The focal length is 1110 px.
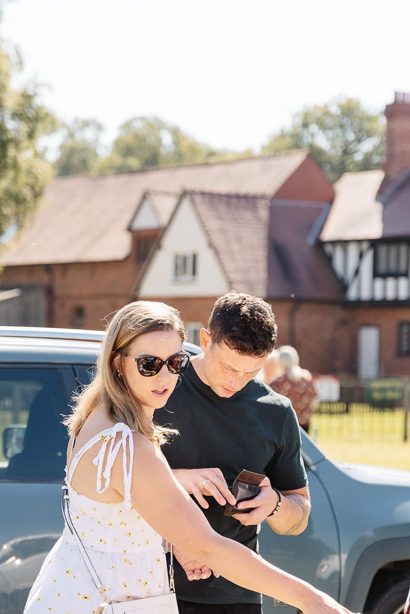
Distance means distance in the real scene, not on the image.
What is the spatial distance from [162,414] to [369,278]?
41.0 meters

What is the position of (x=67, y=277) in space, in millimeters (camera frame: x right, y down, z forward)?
(-6367, -1374, 51729)

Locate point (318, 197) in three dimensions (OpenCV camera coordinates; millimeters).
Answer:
(4868, -4674, 47598)

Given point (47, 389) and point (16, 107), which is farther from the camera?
point (16, 107)

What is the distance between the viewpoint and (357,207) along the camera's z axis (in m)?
46.1

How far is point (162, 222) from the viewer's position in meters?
47.5

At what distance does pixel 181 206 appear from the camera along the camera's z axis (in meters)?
45.0

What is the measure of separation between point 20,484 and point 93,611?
2.03 meters

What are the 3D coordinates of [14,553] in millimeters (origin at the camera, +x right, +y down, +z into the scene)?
(-850, 1099, 4922)

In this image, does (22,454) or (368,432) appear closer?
(22,454)

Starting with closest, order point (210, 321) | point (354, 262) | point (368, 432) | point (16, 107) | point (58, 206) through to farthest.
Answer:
1. point (210, 321)
2. point (368, 432)
3. point (16, 107)
4. point (354, 262)
5. point (58, 206)

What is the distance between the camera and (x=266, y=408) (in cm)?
405

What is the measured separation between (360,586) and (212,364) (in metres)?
2.30

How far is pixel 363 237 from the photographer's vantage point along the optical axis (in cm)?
4403

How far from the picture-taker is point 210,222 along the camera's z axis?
43958mm

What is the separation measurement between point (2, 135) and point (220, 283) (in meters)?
11.4

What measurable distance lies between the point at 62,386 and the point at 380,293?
39557 millimetres

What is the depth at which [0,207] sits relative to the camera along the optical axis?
116 ft

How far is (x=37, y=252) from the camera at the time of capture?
174 ft

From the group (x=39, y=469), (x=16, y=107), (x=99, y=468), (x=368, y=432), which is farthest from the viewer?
(x=16, y=107)

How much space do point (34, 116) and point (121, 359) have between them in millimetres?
34330

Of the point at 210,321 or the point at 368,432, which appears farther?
the point at 368,432

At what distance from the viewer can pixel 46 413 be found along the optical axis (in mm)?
5346
